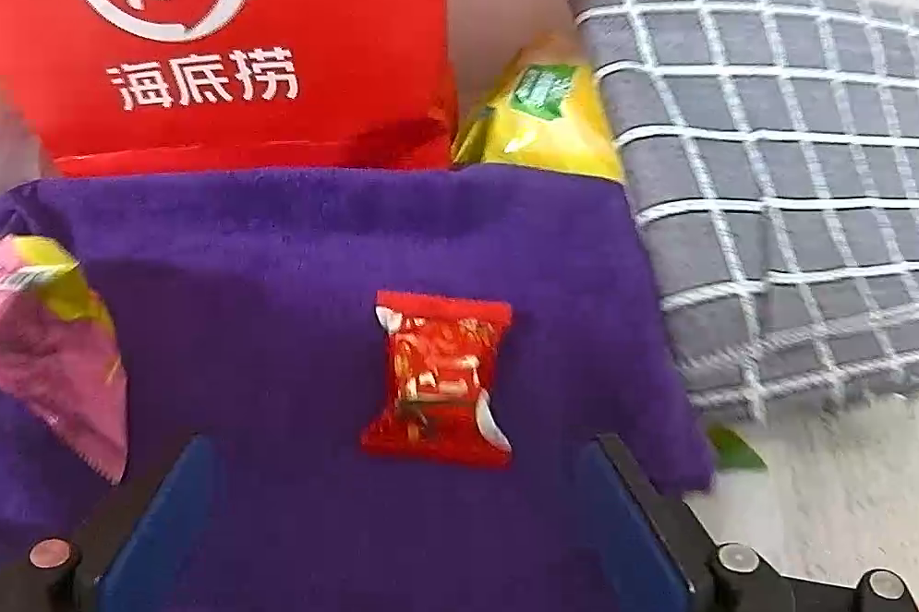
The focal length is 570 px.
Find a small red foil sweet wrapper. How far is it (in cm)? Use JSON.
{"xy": [441, 378], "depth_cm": 21.1}
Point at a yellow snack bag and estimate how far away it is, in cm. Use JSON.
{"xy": [541, 114], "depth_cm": 26.3}
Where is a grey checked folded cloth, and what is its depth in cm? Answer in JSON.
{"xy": [818, 188], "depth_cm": 22.8}
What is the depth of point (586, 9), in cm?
26.1
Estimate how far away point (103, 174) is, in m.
0.282
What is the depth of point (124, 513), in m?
0.078
